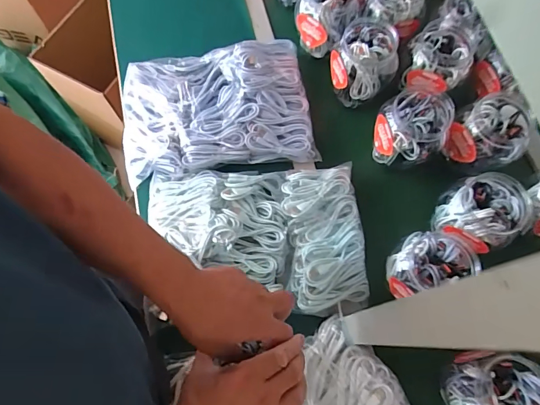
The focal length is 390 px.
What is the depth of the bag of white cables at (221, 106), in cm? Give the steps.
Opposite edges: (122, 137), (309, 106)
Physical size ≈ 35.5 cm
Size in pixels = √((309 − 122)² + (137 − 106)²) = 190 px
Distance = focal length × physical size / size in pixels = 390 × 35.5 / 190 = 72.9 cm
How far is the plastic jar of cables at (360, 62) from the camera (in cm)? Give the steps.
Opposite edges: (357, 18), (357, 106)
Physical size ≈ 16.4 cm
Size in pixels = 106 − 18 = 88 px
Distance = focal length × physical size / size in pixels = 390 × 16.4 / 88 = 72.7 cm
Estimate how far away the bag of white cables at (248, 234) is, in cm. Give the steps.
Opposite edges: (151, 227), (362, 227)
Physical size ≈ 34.7 cm
Size in pixels = 362 − 151 = 211 px
Distance = focal length × physical size / size in pixels = 390 × 34.7 / 211 = 64.1 cm
